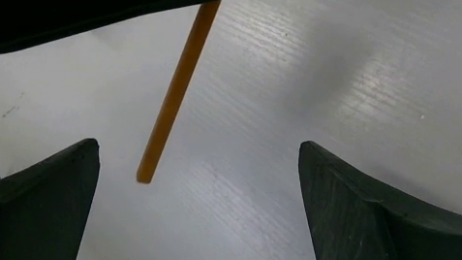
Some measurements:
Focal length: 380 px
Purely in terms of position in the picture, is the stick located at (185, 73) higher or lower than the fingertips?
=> Higher.
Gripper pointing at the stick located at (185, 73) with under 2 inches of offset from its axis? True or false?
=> True.
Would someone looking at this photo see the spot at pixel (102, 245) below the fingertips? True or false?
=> True.
